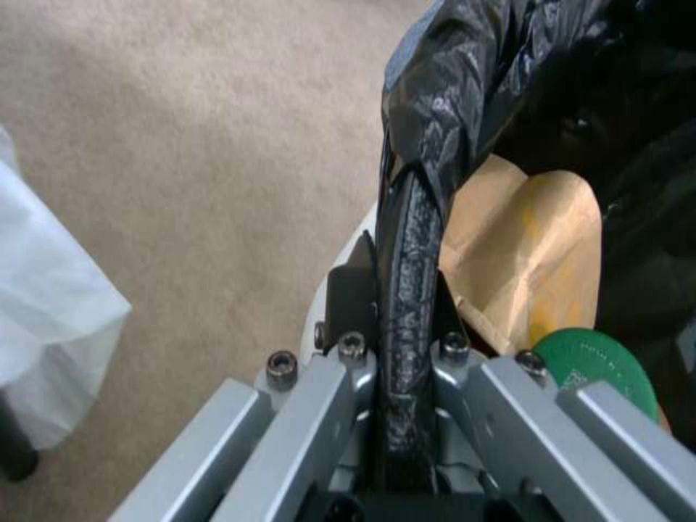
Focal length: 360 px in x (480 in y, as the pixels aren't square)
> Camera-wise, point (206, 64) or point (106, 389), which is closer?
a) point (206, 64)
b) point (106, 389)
b)
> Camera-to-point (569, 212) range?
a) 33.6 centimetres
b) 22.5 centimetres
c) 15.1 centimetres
c)
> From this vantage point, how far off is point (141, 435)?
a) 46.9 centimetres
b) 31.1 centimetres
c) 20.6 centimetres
a)
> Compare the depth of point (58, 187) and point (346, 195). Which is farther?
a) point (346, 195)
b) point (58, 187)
a)
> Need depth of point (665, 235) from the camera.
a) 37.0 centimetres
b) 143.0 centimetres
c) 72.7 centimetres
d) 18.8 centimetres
d)
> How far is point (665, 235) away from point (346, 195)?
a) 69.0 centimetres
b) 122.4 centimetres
a)
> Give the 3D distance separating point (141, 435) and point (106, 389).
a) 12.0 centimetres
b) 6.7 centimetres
b)
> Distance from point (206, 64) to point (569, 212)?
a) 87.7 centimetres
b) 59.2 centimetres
a)
